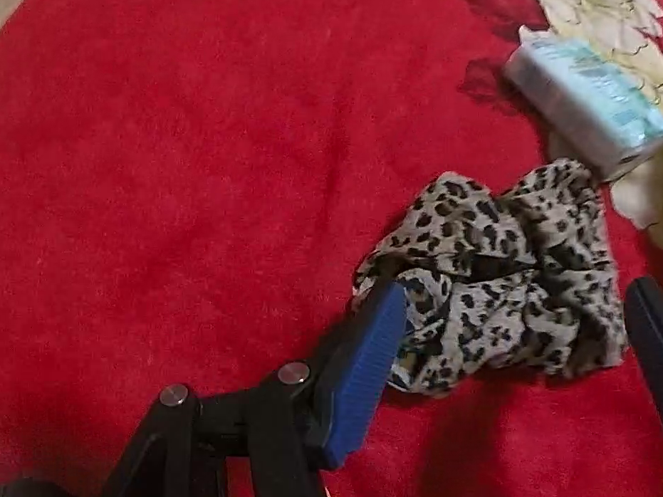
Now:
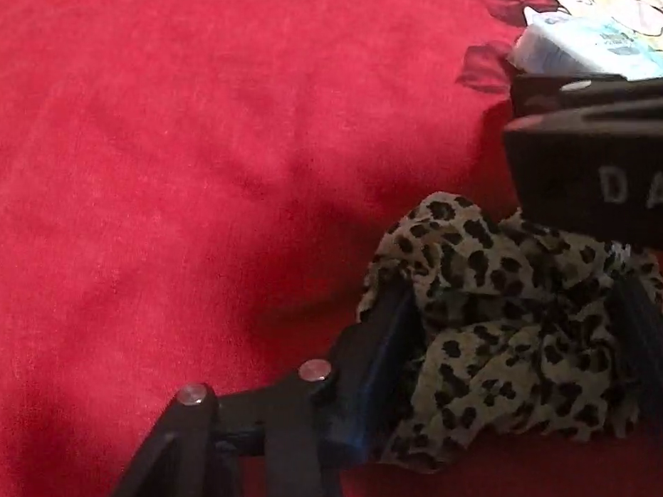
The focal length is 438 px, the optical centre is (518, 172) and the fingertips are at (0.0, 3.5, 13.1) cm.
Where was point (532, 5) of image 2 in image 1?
[526, 24]
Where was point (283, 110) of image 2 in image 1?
[324, 106]
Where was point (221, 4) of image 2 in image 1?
[271, 9]
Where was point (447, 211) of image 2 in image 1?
[460, 190]
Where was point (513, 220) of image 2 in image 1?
[509, 195]
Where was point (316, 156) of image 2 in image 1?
[350, 144]
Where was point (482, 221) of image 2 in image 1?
[490, 202]
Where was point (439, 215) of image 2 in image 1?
[453, 192]
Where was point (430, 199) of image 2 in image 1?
[443, 178]
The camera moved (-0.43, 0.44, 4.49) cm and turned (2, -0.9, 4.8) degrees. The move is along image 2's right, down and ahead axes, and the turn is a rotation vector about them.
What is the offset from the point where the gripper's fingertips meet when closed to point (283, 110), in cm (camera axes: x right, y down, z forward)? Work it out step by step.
Match in image 1: (324, 106)
Lens distortion: too large to triangulate
Depth by eye ≈ 12.1 cm
Right of the camera ≈ -7.3 cm
Down from the camera ≈ -1.9 cm
From the fingertips = (right, down, depth) − fingertips = (-7.3, -1.9, 12.1) − (0.0, 3.5, 13.1) = (-7.3, -5.4, -1.0) cm
Between the fingers? no
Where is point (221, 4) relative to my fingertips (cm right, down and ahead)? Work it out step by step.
Match in image 1: (271, 9)
Lens distortion: too large to triangulate
Depth by eye ≈ 13.1 cm
Right of the camera ≈ -11.4 cm
Down from the camera ≈ -6.5 cm
From the fingertips = (right, down, depth) − fingertips = (-11.4, -6.5, 13.1) − (0.0, 3.5, 13.1) = (-11.4, -10.0, 0.0) cm
Between the fingers? no
